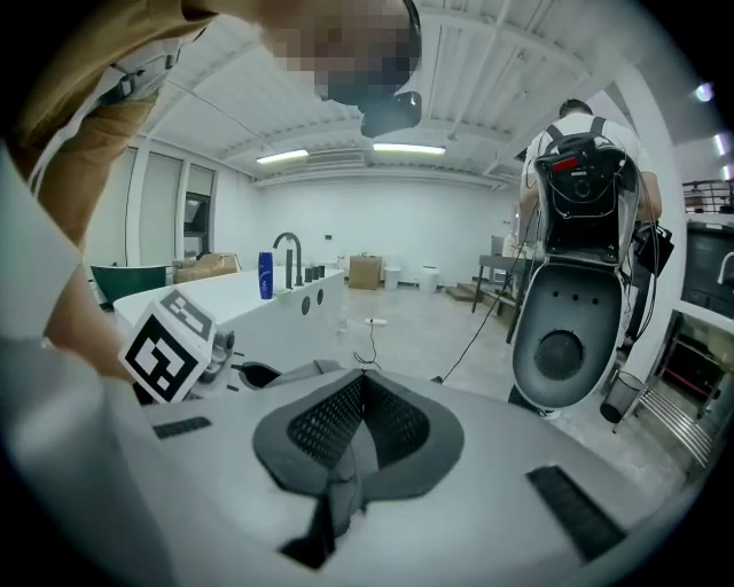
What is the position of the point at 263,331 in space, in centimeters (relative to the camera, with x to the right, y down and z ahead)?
(-38.0, 16.2, 58.1)

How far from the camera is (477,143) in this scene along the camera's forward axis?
2.15 meters

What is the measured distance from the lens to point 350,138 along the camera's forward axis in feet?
8.43

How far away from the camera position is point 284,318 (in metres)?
0.72

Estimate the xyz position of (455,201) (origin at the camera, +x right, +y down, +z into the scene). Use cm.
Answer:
(203.4, -196.3, 341.1)

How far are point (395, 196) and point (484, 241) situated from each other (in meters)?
2.31

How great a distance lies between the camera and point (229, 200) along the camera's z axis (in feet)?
10.61

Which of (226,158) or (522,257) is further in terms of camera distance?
(226,158)

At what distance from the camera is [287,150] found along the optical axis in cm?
289.1

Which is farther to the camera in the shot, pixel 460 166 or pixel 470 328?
pixel 460 166

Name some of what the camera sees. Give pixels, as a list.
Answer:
- backpack (575, 172)

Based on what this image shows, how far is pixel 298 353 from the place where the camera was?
86.9 cm

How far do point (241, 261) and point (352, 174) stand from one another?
3474 mm

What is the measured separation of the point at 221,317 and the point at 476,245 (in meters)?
4.44

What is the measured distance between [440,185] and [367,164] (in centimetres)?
175.1

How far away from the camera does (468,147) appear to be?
7.609 feet

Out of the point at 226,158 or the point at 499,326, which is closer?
the point at 499,326

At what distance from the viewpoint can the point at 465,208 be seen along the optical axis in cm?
340.6
